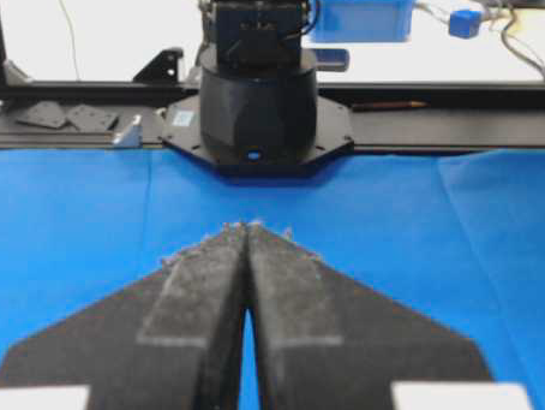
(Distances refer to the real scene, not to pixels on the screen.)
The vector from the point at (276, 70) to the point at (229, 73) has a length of 1.8 inches.
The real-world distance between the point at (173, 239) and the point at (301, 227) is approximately 4.6 inches.
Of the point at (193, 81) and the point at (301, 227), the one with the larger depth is the point at (193, 81).
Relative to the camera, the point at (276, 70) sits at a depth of 29.7 inches.
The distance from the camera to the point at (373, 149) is 32.7 inches.
